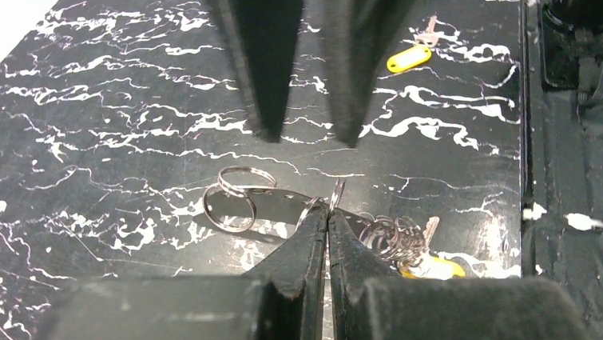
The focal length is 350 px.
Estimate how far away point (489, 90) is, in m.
0.334
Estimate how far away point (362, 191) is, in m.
0.303
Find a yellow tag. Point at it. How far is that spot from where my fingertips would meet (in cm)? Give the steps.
Where the fingertips would meet: at (326, 214), depth ≈ 14.9 cm
Yellow tag: at (417, 54), depth ≈ 36.9 cm
Ahead = object depth - fingertip depth = 36.9 - 14.9 = 22.0 cm
Right of the fingertips ≈ 9.3 cm
Down from the fingertips ≈ -14.5 cm
Distance = √(ahead² + right² + down²) = √(22.0² + 9.3² + (-14.5)²) = 27.9 cm
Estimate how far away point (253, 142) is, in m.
0.351
